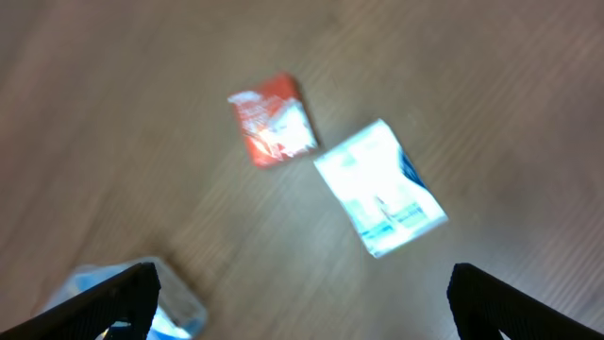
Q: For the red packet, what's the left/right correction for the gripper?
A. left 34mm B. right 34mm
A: A
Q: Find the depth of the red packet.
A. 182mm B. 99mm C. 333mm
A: C
